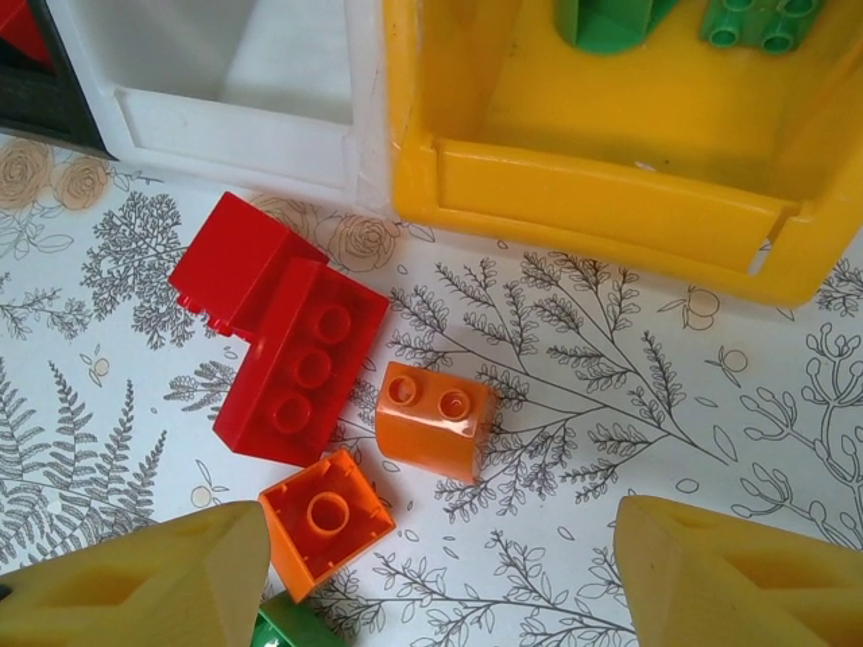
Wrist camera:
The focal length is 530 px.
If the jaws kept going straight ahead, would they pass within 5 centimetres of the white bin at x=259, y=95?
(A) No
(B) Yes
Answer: (A)
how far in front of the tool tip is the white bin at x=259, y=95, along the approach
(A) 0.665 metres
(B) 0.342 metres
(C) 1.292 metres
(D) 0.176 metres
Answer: (D)
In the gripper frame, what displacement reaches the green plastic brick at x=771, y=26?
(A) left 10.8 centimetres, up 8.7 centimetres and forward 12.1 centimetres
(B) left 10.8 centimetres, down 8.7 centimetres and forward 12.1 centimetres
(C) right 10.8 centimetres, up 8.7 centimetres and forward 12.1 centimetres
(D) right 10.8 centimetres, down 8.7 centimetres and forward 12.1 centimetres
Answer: (C)
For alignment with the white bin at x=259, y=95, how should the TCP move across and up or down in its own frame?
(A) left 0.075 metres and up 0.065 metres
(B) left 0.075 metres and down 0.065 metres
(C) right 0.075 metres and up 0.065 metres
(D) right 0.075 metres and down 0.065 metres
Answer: (A)
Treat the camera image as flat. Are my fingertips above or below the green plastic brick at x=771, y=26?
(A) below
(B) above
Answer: (A)
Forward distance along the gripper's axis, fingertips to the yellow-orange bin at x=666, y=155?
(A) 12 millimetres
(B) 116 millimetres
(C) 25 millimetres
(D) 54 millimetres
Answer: (B)
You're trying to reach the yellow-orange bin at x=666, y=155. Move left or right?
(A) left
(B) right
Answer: (B)
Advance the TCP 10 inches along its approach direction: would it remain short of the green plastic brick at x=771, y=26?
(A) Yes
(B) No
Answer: (B)
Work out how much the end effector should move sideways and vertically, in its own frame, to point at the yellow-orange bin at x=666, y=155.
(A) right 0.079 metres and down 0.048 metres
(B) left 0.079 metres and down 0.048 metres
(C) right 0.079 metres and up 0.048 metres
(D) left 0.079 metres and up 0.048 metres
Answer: (C)
